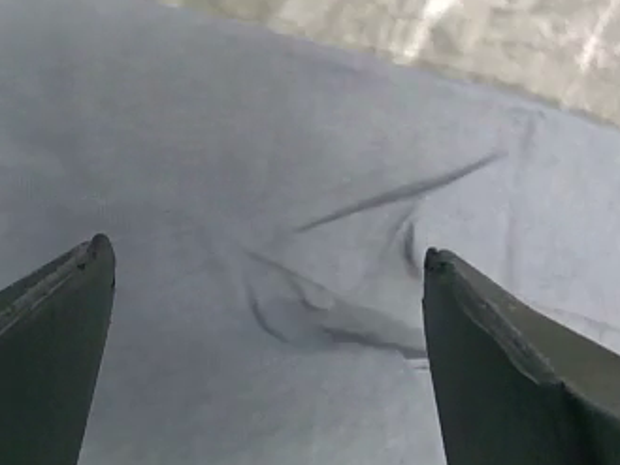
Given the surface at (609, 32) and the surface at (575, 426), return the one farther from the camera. the surface at (609, 32)
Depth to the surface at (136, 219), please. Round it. 23 cm
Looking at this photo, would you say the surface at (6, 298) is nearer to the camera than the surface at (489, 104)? yes
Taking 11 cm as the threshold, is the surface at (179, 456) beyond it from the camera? yes
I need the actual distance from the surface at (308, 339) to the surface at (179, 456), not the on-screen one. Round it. 6 cm
